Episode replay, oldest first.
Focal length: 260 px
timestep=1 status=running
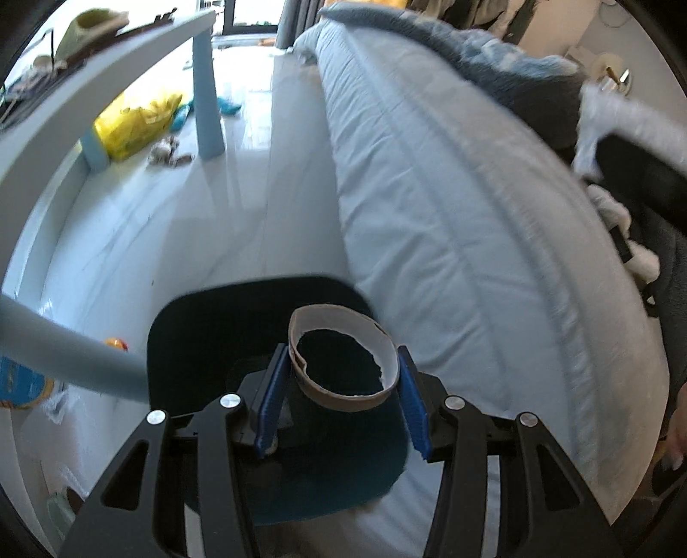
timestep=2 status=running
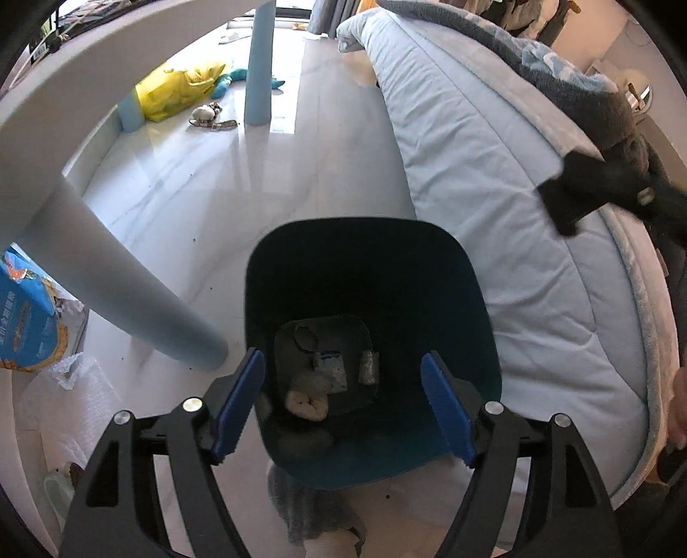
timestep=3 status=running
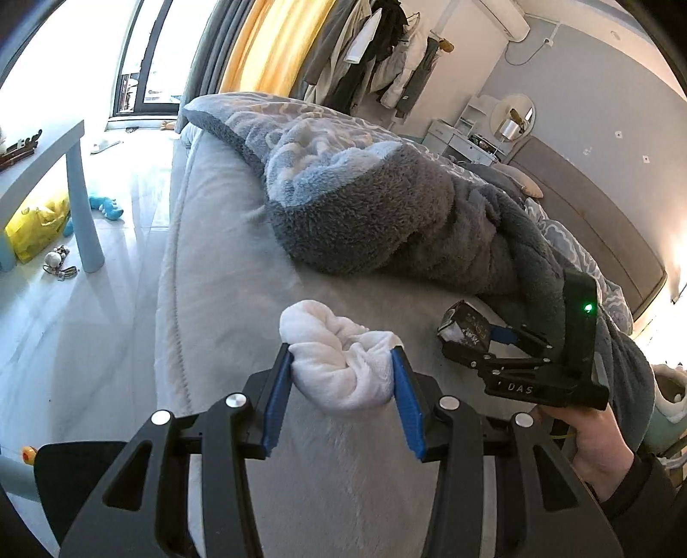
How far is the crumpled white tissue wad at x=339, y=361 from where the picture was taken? ~11.2 cm
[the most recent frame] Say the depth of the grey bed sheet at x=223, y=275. ~21.3 cm
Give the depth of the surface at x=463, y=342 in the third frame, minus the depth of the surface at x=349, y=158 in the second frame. -44.7 cm
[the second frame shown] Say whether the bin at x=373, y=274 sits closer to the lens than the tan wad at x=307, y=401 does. yes
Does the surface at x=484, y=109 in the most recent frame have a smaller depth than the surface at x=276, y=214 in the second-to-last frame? no
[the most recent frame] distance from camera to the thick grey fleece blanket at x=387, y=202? ~20.8 cm
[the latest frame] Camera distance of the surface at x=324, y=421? ~15.5 cm
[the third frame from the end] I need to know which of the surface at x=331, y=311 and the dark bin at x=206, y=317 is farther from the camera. the dark bin at x=206, y=317
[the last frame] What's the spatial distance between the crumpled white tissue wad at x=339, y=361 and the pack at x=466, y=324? ~16.2 cm
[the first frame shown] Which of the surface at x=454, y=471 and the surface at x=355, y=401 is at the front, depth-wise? the surface at x=454, y=471
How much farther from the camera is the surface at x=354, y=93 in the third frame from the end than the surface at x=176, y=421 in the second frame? 28.8 cm
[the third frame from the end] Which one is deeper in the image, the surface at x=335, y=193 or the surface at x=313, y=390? the surface at x=335, y=193
